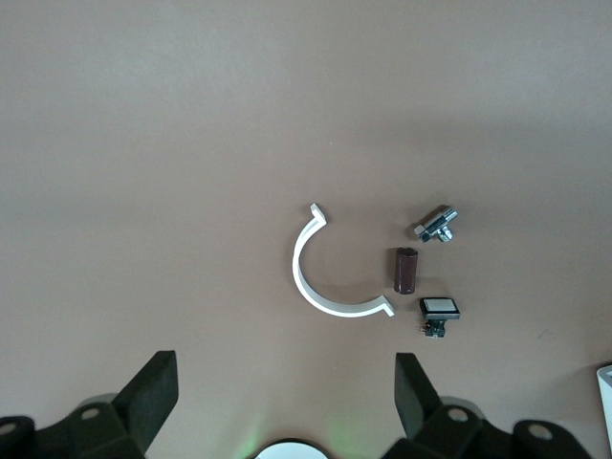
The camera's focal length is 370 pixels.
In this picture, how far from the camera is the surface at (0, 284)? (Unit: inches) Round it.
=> 22in
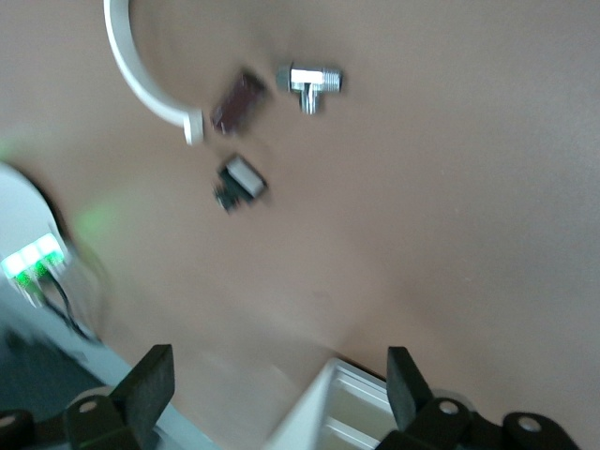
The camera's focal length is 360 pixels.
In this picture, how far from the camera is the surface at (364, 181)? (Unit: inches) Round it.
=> 15in
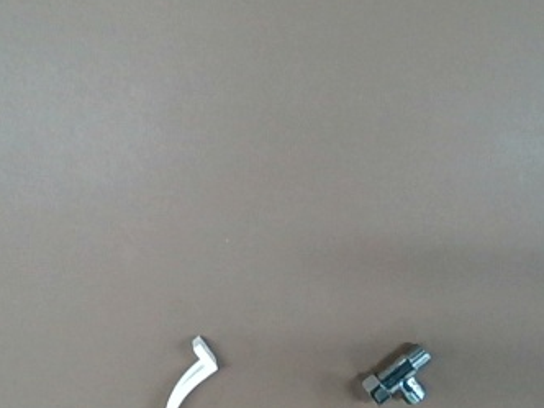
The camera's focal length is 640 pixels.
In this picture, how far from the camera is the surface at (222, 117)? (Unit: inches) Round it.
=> 20in
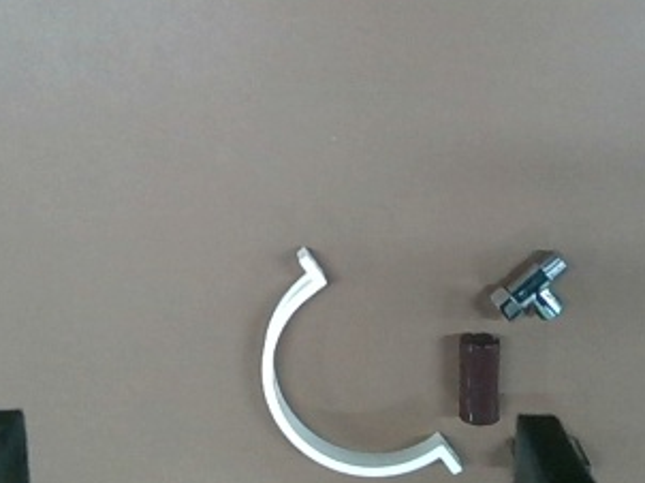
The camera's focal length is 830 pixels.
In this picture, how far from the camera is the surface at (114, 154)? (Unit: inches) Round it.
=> 24in
